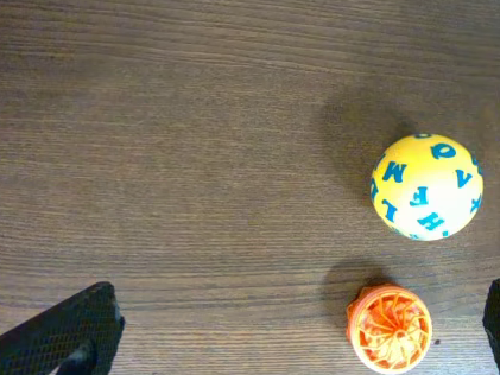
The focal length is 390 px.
how far do the fingers have to go forward to get to the toy near 388,313
In mm, please. A rough figure will do. Digits only. -> 103
In the approach direction, what's the distance between the fingertips and the yellow ball in mm? A rough figure will do. Digits only. -> 115
How far across, left or right, is the yellow ball from the jaws in mm? A rough figure will do. -> right by 67
